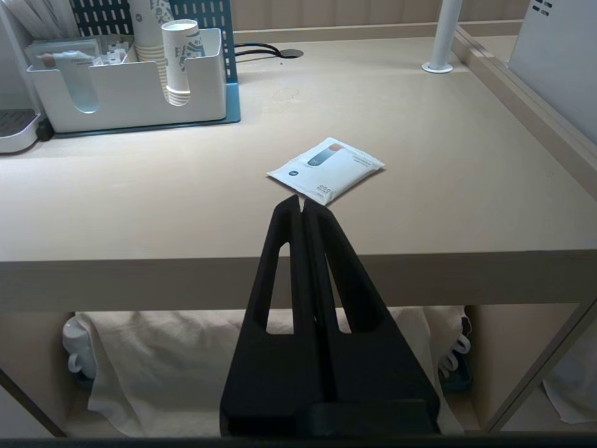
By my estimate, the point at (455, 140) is 24.2in from the camera.
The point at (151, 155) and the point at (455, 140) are 17.7in apart.
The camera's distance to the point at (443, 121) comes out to 26.0in.
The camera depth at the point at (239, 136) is 24.7in.
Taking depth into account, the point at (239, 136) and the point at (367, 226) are 10.6in apart.
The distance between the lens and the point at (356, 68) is 32.9in.
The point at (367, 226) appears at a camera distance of 18.6in.
